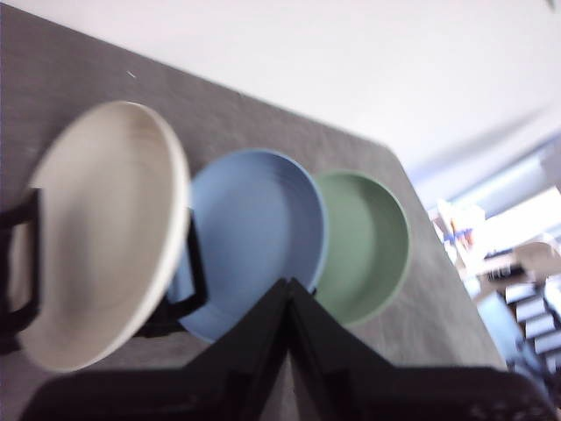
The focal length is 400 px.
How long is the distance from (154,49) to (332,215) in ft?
1.223

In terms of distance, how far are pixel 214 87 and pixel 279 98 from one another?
5.83 inches

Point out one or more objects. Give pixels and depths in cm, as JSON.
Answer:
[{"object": "matte light-blue plate", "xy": [255, 238], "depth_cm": 42.3}, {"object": "pale green plate", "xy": [368, 241], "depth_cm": 49.4}]

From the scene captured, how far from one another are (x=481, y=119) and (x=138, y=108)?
1073 millimetres

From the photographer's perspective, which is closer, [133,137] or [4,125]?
[133,137]

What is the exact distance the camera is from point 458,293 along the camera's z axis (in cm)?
90.7

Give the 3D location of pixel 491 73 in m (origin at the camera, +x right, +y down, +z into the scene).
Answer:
(0.470, -0.317, 0.921)

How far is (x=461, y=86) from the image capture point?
937 mm

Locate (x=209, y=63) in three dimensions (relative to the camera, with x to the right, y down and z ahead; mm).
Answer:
(-128, -245, 664)

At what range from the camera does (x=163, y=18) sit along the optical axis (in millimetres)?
568

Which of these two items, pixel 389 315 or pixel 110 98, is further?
pixel 389 315

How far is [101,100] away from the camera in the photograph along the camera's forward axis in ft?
1.669

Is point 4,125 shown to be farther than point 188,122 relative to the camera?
No

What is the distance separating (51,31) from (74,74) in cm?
7.6

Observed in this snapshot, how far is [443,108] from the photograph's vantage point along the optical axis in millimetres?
1005

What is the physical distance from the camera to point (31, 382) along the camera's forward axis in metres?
0.319

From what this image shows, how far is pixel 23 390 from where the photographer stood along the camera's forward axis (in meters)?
0.312

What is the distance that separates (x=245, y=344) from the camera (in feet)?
0.289
